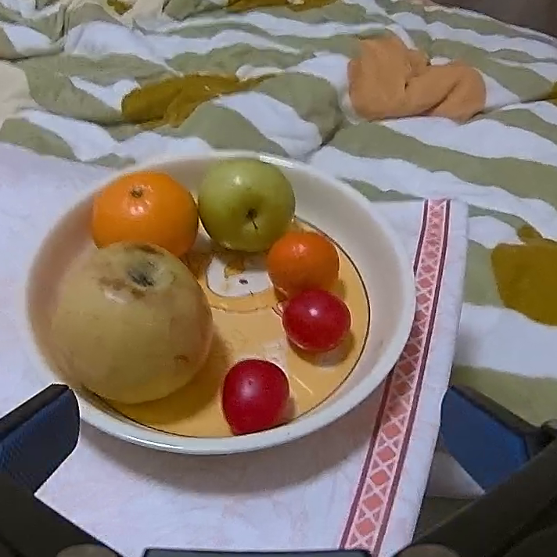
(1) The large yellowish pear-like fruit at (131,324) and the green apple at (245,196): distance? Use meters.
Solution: 0.106
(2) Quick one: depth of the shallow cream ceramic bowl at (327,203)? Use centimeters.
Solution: 34.3
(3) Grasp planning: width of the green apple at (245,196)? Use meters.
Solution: 0.052
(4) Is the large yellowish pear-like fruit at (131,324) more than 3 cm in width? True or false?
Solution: true
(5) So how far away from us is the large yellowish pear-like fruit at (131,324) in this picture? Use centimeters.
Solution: 23.4
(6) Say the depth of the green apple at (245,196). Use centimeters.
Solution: 30.9
